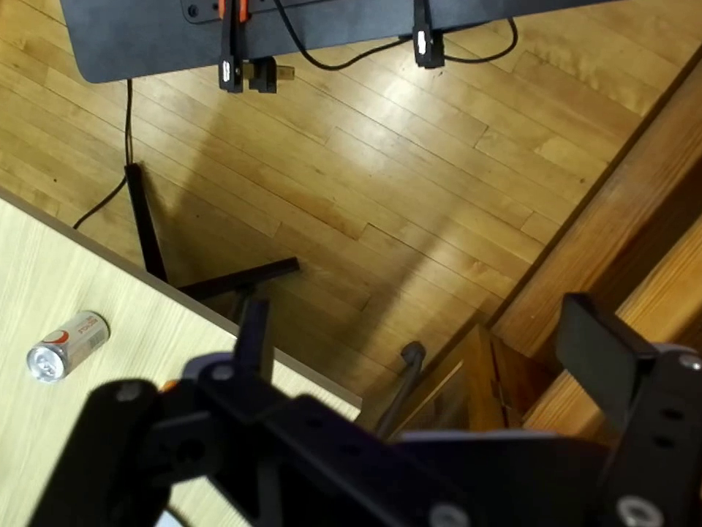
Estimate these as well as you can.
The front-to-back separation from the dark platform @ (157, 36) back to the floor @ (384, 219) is 0.659 m.
